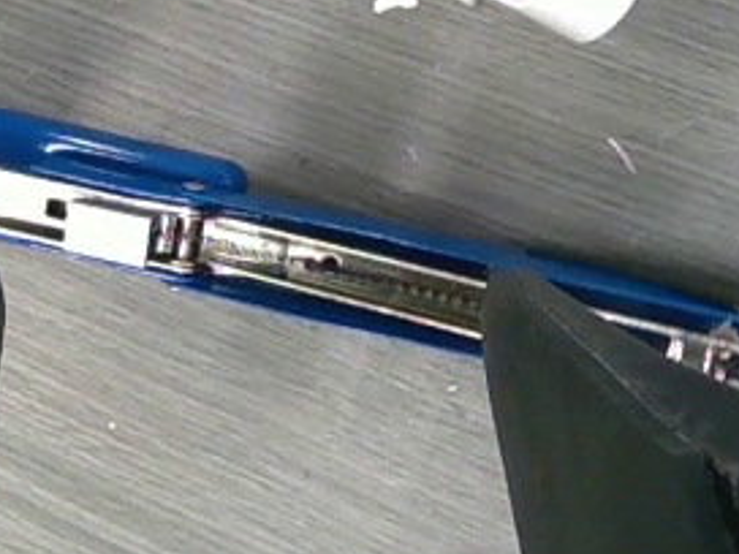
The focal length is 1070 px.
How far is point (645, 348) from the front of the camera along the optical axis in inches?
4.49

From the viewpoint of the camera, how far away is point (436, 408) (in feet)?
0.899

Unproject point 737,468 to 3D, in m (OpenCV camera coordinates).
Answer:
(0.026, 0.014, 0.082)

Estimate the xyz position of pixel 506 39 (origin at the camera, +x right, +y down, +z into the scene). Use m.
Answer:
(0.032, -0.057, 0.254)

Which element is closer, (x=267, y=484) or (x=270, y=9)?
(x=270, y=9)

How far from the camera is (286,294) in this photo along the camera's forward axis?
25.0 cm

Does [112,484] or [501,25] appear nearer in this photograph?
[501,25]

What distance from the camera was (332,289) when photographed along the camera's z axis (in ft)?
0.813

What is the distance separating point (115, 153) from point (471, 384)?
4.19 inches

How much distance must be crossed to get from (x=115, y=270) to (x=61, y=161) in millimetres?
34

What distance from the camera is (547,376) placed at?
0.402 feet

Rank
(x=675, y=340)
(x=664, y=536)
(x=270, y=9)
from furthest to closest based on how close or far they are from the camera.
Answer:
(x=270, y=9) → (x=675, y=340) → (x=664, y=536)

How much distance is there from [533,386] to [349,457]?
157 mm

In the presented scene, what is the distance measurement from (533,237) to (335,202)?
0.049 meters

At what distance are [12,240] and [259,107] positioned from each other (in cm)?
7.0

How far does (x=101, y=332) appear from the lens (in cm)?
28.7

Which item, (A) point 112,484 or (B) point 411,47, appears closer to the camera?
(B) point 411,47

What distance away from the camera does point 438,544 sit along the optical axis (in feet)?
0.920

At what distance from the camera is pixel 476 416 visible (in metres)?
0.273

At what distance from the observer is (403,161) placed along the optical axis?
0.866 ft

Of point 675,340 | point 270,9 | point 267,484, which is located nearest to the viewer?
point 675,340

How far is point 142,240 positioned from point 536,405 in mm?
144

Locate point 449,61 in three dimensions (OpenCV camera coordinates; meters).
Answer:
(0.019, -0.052, 0.257)
